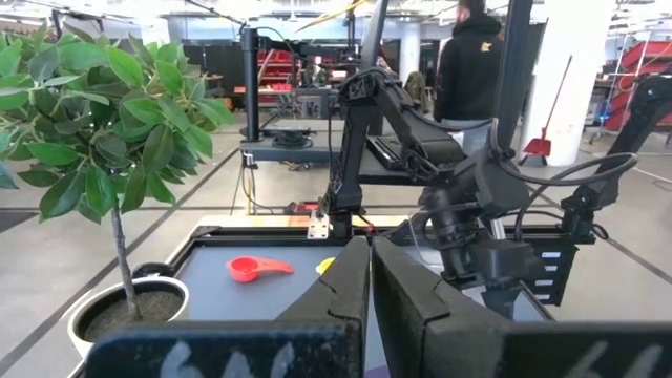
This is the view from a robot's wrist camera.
1. Tell me the distance from the viewpoint to the spot at pixel 392,143. Roughly is fine.
4 ft
2. From where this photo was taken, how far away is the spot at pixel 627,290? Roughly is fine.
6 ft
3. camera to the spot at pixel 587,64 distance pls
Roughly is fine.
10 ft
